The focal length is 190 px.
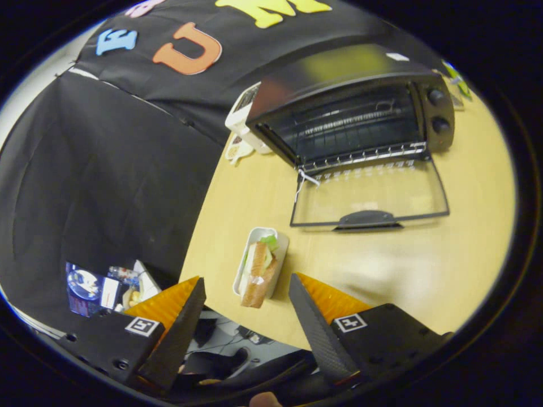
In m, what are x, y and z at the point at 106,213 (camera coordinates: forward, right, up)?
(0.640, -0.804, -0.049)

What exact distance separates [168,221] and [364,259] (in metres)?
0.951

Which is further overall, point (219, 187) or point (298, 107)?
point (219, 187)

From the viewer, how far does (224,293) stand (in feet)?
1.153

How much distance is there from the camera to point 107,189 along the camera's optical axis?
2.090 ft

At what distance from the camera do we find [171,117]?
0.775m

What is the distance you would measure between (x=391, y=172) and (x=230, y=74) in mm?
681

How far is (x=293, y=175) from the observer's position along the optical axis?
0.421 meters

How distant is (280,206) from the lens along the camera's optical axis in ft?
1.310

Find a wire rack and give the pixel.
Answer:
[361, 156]

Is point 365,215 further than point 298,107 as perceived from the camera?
Yes

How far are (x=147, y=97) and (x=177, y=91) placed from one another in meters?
0.201

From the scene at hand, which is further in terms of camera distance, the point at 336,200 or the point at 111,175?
the point at 111,175

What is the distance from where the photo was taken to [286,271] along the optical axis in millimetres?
304

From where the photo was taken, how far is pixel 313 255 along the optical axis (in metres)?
0.292

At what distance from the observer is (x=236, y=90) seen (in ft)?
2.018

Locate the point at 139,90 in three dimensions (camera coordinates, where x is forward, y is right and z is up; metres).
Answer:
(0.580, -0.633, 0.683)

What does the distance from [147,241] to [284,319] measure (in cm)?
89.2
